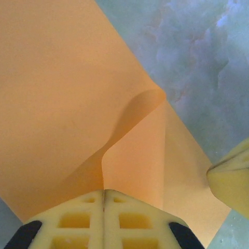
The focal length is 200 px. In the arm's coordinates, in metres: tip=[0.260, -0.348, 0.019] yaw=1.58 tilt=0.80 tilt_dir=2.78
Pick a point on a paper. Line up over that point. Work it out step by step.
Paper: pixel (91, 103)
Going straight down, the gripper lands at: (100, 187)
Offset right in the picture ≈ -0.007 m
Offset up in the picture ≈ 0.041 m
Picture right, in the arm's axes = (cos(yaw), sin(yaw)) = (cos(1.58), sin(1.58)) = (-0.009, 1.000)
Picture up, in the arm's axes = (-sin(yaw), cos(yaw)) = (-1.000, -0.009)
Move = offset right · picture right + offset up · picture up = -0.007 · (-0.009, 1.000) + 0.041 · (-1.000, -0.009) = (-0.041, -0.007) m
Goal = tip + move = (0.260, -0.348) + (-0.041, -0.007) = (0.219, -0.355) m
Length of the move = √((-0.041)² + (-0.007)²) = 0.042 m
Already lined up (within 0.02 m)? 0.042 ≥ 0.02, so no
